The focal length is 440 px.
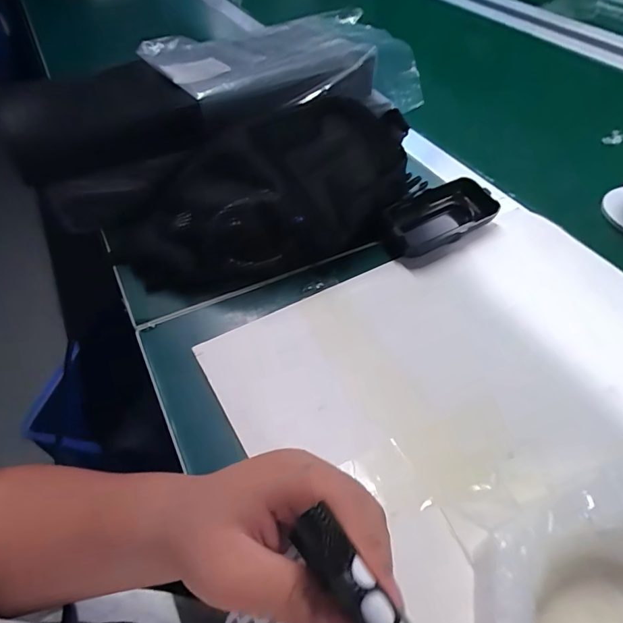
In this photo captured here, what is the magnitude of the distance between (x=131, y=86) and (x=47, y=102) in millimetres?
96

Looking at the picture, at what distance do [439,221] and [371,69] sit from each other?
0.183 meters

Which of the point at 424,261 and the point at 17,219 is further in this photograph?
the point at 17,219

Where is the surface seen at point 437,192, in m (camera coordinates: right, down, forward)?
(0.117, -0.112, 0.419)

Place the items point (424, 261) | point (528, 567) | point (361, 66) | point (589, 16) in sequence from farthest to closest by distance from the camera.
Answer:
1. point (589, 16)
2. point (361, 66)
3. point (424, 261)
4. point (528, 567)

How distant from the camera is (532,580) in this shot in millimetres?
203

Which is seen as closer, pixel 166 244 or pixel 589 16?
pixel 166 244

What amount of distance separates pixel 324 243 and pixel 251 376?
0.456 ft

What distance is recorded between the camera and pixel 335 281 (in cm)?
38.0

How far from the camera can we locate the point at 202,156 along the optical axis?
395 mm

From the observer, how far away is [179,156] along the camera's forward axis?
1.316ft

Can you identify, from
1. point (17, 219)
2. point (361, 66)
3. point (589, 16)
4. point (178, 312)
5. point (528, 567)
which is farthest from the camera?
point (589, 16)

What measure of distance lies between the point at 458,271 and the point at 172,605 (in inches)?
14.66

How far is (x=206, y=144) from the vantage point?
1.300ft

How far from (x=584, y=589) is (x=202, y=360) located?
0.265m

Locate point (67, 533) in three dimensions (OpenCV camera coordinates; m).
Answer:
(-0.132, 0.120, 0.237)

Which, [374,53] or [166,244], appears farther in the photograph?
[374,53]

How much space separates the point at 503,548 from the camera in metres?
0.223

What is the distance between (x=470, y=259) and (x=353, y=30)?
306 millimetres

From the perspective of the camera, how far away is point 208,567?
173mm

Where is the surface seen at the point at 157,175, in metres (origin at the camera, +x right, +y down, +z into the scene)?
(-0.142, -0.125, 0.406)

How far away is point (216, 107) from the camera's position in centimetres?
38.9

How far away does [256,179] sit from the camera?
0.378 meters
